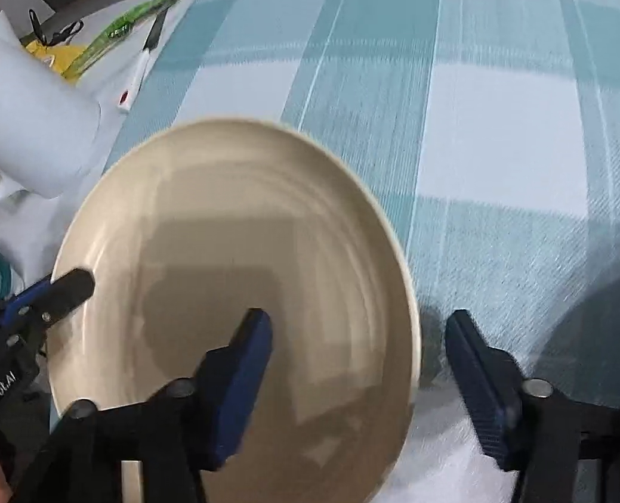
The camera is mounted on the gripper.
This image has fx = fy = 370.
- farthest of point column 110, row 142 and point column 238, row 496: Point column 110, row 142.
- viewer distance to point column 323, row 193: 0.144 m.
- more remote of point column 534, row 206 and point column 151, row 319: Point column 151, row 319.
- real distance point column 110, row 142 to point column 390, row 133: 0.339 m.
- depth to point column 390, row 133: 0.156 m.
